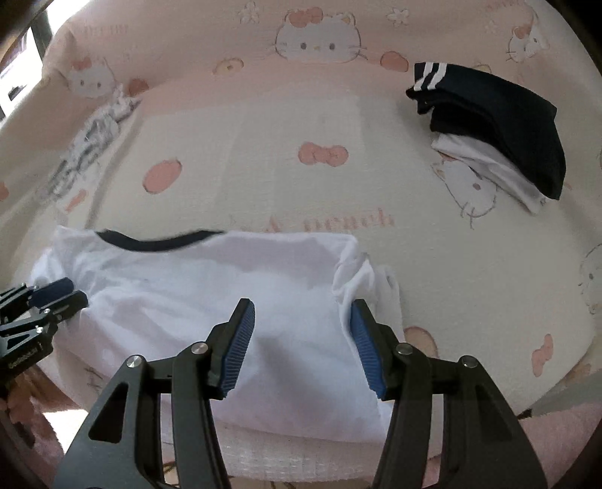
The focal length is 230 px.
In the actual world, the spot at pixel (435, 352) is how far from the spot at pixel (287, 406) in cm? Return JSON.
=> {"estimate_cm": 13.4}
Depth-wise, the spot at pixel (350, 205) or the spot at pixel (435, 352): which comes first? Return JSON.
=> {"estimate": "spot at pixel (435, 352)"}
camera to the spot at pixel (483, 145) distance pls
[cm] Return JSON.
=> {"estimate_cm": 20.1}
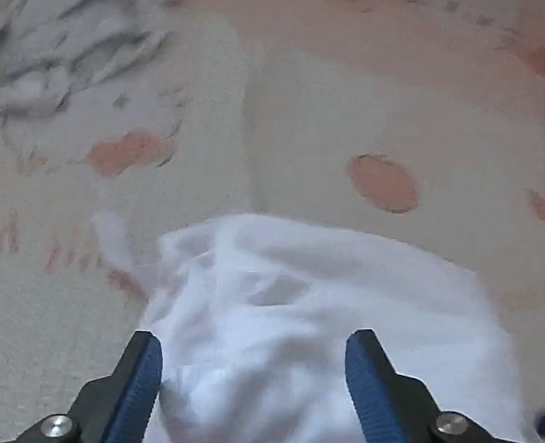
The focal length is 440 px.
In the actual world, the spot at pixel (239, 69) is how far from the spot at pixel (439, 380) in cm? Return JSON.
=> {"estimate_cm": 30.7}
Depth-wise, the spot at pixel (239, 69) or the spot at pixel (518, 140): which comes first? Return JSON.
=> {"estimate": "spot at pixel (239, 69)"}
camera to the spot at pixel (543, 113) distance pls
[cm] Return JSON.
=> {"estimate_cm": 51.3}
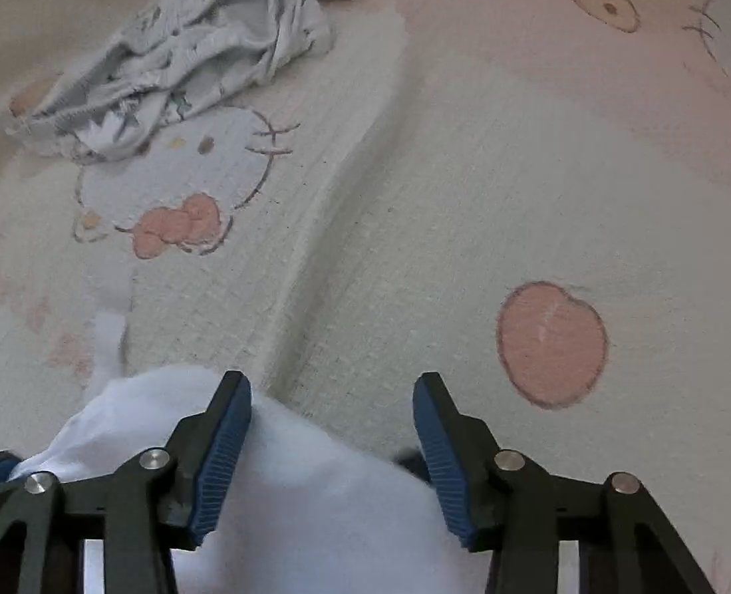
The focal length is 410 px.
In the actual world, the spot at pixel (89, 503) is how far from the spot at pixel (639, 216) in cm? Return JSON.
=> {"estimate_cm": 25.8}
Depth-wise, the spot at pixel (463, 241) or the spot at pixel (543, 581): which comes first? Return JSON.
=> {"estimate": "spot at pixel (543, 581)"}
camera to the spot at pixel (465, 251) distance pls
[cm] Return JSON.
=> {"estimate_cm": 17.9}
